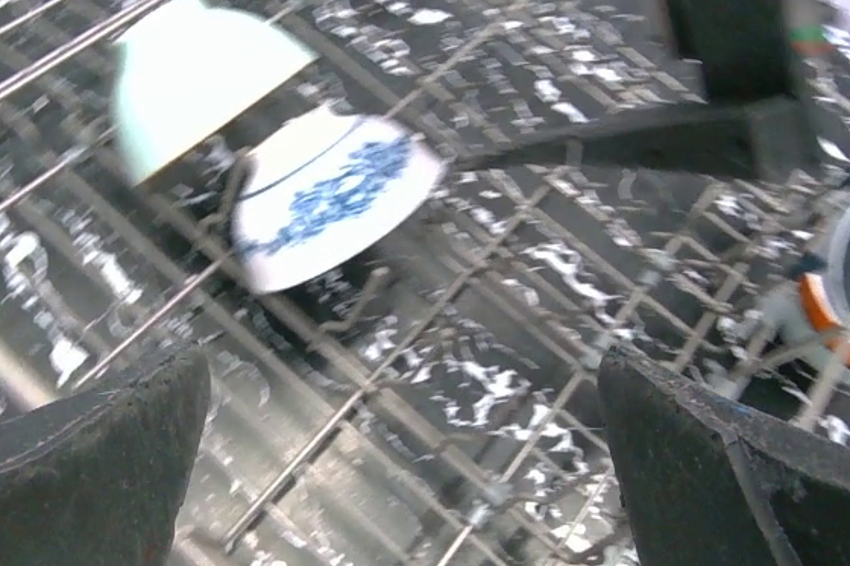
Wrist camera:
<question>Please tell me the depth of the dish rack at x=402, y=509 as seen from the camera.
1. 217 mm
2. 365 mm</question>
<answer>2</answer>
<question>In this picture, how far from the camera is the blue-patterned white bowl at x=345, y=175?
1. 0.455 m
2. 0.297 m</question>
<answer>2</answer>
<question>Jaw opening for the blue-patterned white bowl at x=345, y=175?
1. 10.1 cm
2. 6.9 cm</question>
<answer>1</answer>
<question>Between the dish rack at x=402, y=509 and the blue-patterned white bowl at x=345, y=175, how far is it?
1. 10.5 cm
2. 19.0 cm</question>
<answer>2</answer>
